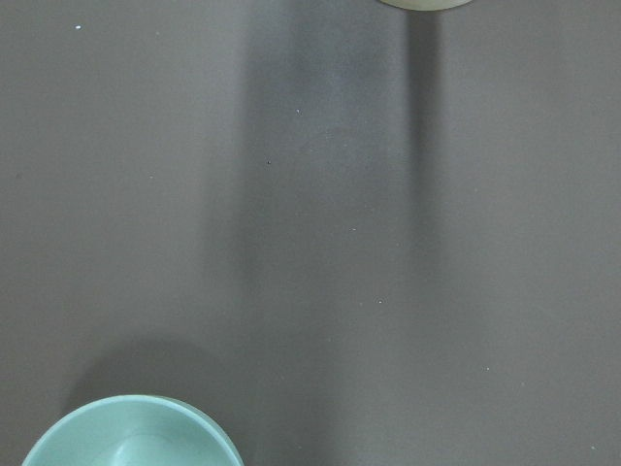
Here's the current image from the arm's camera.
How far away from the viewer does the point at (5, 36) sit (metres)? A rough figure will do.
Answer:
0.34 metres
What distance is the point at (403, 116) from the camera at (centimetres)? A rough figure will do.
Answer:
32 centimetres
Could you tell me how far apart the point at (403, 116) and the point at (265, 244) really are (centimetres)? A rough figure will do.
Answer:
14 centimetres
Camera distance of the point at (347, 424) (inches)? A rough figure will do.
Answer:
12 inches
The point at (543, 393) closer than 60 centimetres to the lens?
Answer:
yes
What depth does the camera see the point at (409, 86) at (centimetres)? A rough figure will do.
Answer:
33 centimetres
